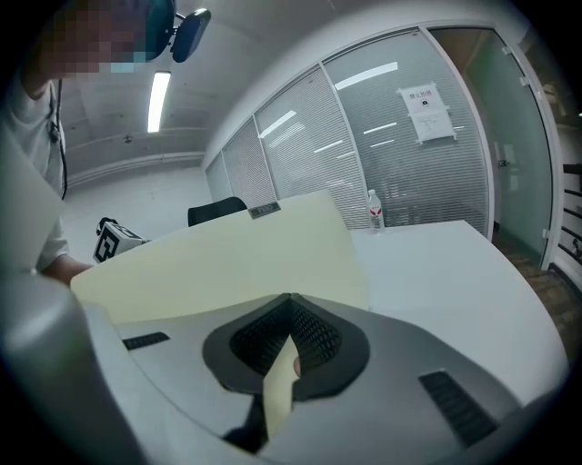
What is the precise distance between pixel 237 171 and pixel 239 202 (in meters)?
1.651

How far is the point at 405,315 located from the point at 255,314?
11.77 inches

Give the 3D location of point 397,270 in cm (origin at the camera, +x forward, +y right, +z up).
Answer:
(34.2, 30.9, -11.8)

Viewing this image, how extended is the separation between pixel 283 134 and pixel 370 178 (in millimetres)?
1078

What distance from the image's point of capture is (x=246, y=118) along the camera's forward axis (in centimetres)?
160.1

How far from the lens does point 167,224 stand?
2381 millimetres

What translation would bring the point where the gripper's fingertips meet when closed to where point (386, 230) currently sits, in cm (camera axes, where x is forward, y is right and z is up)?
(55.1, 50.3, 5.4)

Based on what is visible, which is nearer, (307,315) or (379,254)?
(307,315)

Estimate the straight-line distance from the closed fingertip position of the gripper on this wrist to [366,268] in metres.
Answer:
0.397

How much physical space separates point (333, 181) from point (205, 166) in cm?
308.6

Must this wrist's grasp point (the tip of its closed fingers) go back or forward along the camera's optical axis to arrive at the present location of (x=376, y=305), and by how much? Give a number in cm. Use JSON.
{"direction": "forward", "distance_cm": 15.1}

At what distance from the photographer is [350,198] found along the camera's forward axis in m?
1.201

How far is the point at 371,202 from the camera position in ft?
1.943

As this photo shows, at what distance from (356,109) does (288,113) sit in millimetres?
745

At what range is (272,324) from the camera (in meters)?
0.082

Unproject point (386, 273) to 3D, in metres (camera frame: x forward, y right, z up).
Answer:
(0.348, 0.273, -0.127)

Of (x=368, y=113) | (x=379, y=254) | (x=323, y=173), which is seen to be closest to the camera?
(x=379, y=254)

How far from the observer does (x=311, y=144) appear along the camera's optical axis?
4.121 ft

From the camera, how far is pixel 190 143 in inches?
103.22

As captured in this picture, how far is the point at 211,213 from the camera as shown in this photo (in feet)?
2.296

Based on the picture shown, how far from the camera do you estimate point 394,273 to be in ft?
1.098

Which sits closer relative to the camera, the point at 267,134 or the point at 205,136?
the point at 267,134

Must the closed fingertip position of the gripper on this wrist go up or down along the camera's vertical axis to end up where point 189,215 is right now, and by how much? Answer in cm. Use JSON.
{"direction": "up", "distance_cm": 12.7}

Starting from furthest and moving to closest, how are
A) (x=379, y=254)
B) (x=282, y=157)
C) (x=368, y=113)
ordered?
(x=282, y=157) > (x=368, y=113) > (x=379, y=254)

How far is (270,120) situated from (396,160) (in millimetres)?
1471

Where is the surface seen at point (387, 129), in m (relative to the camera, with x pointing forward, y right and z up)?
(0.812, 0.744, 0.795)

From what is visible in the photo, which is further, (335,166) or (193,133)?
(193,133)
